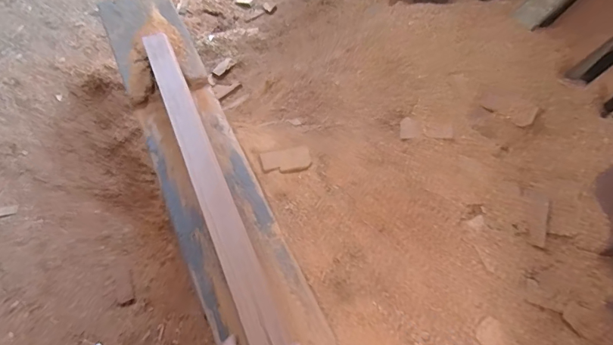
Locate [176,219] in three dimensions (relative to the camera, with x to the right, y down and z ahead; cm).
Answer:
(-25.5, 9.1, 84.6)

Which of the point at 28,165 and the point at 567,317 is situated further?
the point at 28,165

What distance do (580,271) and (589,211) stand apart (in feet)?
0.384

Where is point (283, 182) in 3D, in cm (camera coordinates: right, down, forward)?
(-4.8, 2.1, 89.3)

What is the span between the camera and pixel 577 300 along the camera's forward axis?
842 mm

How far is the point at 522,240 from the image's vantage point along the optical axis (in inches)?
33.70

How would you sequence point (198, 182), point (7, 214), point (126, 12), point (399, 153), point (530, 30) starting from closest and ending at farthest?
point (198, 182)
point (399, 153)
point (530, 30)
point (126, 12)
point (7, 214)

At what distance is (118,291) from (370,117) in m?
1.001

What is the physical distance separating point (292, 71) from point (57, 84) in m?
1.447

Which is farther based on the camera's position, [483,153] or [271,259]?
[483,153]

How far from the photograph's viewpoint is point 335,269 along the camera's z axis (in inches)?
32.14

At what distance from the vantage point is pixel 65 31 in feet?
7.052

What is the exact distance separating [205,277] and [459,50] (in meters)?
0.742

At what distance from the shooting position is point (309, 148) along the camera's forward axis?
94.8 cm

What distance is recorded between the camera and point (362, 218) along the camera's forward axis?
2.812 feet

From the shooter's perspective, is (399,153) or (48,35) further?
(48,35)

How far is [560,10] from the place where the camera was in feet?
3.078

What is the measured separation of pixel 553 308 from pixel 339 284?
0.392 metres

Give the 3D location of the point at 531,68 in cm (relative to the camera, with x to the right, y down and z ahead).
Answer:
(48.6, -22.6, 96.0)

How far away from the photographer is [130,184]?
1553mm

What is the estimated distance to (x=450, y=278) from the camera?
821 mm

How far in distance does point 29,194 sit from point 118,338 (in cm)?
71.9

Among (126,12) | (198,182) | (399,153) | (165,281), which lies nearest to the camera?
(198,182)
